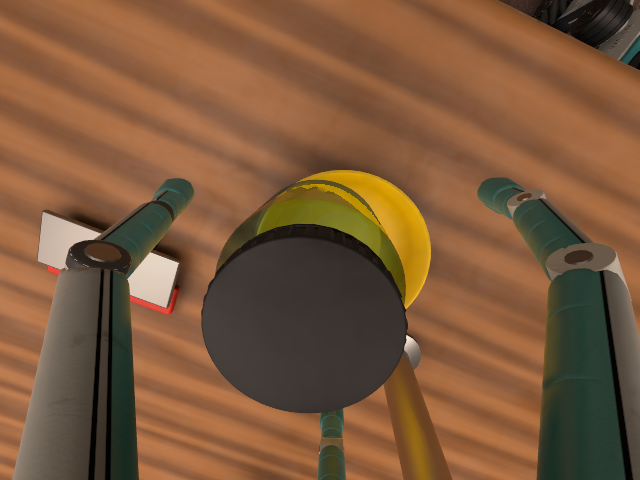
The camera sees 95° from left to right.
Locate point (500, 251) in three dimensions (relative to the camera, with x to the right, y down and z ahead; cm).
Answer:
(17.2, 1.1, 28.2)

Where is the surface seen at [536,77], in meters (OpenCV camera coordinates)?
(0.174, -0.130, 0.237)

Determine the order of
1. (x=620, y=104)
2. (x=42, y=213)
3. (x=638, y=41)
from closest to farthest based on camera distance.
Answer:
(x=620, y=104), (x=42, y=213), (x=638, y=41)

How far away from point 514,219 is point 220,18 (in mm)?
256

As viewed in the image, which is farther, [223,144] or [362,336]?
[223,144]

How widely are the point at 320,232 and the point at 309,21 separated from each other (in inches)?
8.19

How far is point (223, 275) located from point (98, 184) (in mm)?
250

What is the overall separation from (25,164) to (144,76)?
0.480 ft

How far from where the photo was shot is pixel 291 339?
11.7 cm

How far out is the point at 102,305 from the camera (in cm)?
6.6

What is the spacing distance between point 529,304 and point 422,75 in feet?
0.799

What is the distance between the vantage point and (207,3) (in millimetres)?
230

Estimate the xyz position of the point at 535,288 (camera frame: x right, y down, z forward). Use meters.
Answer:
(0.213, 0.048, 0.292)

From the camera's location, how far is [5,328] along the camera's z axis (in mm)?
334

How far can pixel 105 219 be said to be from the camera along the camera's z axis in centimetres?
28.9

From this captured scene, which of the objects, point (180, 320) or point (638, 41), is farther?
point (638, 41)

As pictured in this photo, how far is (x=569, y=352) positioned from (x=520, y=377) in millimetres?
346

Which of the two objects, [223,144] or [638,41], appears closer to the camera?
[223,144]

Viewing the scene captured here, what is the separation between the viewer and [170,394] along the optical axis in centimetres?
35.3

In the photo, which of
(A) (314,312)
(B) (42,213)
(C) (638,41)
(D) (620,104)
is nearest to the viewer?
(A) (314,312)

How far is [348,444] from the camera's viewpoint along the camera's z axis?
1.201 feet

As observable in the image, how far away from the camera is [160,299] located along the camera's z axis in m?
0.289

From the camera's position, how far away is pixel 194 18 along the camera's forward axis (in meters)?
0.234
